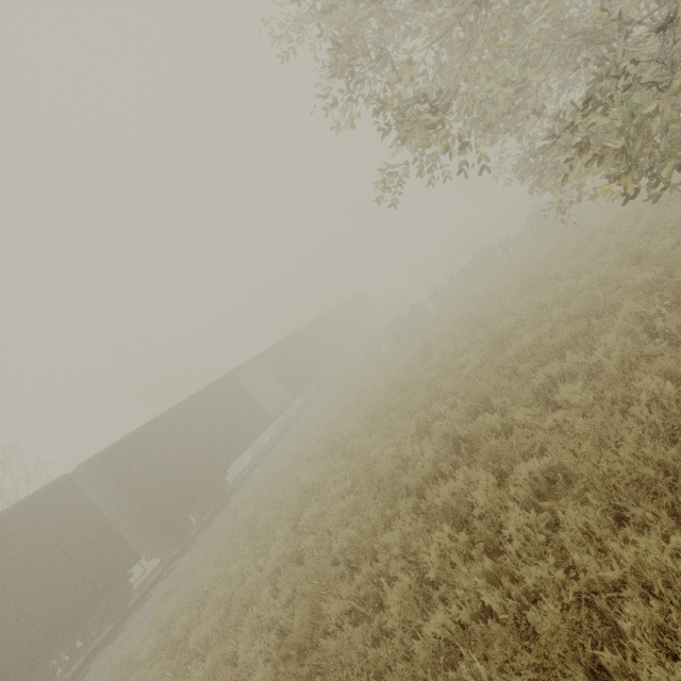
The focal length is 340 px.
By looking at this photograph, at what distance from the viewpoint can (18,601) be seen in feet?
28.6

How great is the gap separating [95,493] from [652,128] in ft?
57.4

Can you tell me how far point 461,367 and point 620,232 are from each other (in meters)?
5.60

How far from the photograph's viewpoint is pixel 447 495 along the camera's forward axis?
4.92m

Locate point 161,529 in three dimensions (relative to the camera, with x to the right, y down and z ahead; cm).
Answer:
(-632, 666, 1200)

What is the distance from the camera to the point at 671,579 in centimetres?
261

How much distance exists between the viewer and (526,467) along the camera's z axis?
4.54 m

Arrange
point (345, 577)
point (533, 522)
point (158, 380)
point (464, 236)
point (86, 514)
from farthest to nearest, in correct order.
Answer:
point (464, 236) → point (158, 380) → point (86, 514) → point (345, 577) → point (533, 522)

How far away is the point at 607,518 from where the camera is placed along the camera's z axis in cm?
354

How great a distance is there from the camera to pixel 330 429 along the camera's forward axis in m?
14.3

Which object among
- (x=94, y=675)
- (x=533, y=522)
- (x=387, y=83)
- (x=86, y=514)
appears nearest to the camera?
(x=533, y=522)

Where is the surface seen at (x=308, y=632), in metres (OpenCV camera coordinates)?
(-0.46, 4.13, 4.82)

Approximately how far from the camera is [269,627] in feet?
19.5

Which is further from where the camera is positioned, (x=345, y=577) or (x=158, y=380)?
(x=158, y=380)

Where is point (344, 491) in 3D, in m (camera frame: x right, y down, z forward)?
(0.09, 3.44, 7.79)

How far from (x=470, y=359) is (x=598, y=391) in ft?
16.7

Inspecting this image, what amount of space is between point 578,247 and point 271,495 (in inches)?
531

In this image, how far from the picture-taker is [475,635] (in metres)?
3.51

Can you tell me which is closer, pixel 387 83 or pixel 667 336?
pixel 667 336

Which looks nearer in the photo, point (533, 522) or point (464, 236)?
point (533, 522)

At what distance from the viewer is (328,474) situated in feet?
30.2
